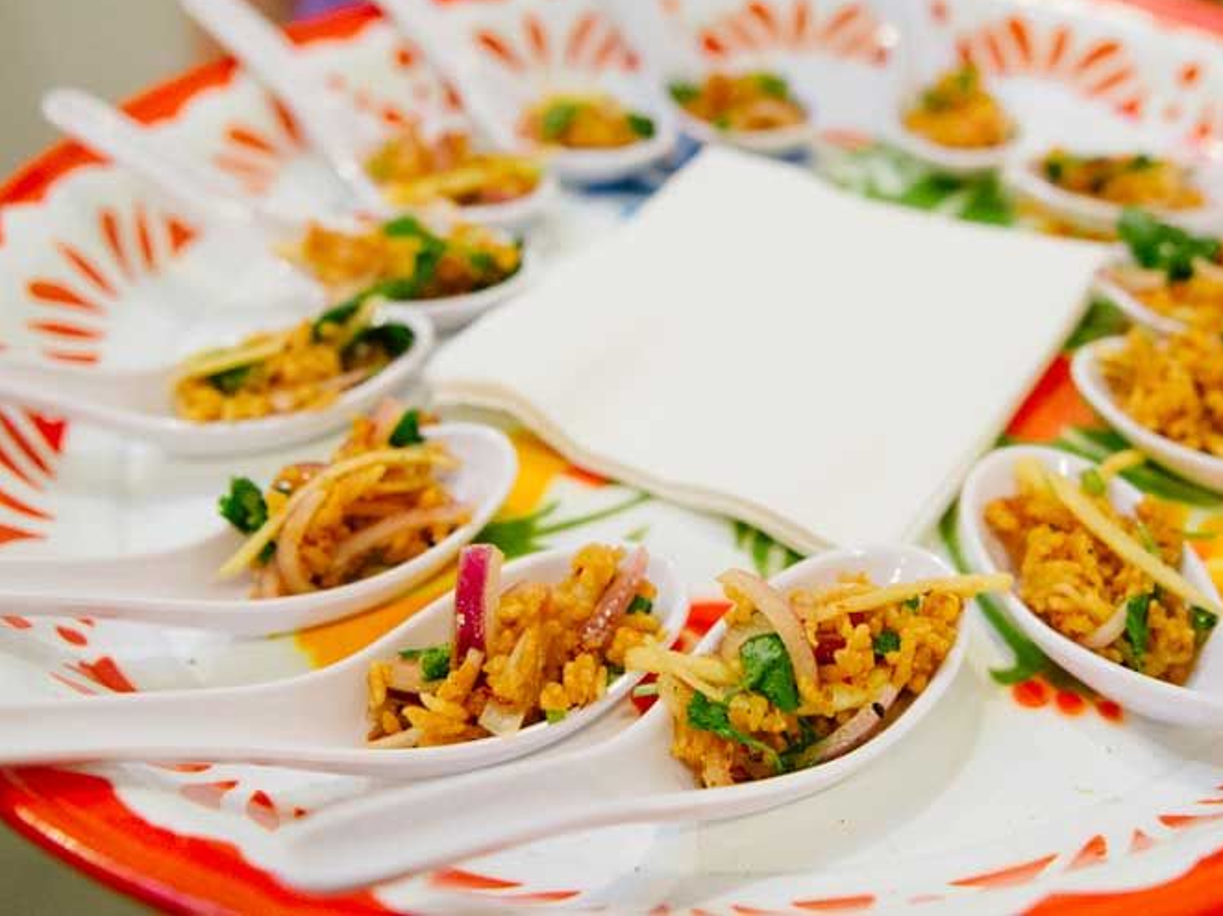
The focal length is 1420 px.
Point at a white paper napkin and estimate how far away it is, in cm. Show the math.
Pixel: (778, 348)
Edge pixels: (428, 371), (1072, 326)
Span in the image = sqrt((1072 - 428)^2 + (371 - 326)^2) = 646 px
True span: about 15.3 cm
Depth = focal length * true span / span in the image = 1420 * 15.3 / 646 = 33.6 cm
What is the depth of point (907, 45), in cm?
45.1
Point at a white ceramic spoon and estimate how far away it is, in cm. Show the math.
Pixel: (587, 774)
Edge pixels: (287, 879), (964, 635)
Span in the image = sqrt((964 - 287)^2 + (879 - 635)^2) = 720 px
True span: about 10.9 cm
Depth = focal length * true span / span in the image = 1420 * 10.9 / 720 = 21.5 cm
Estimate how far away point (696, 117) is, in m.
0.439
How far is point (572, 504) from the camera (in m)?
0.315
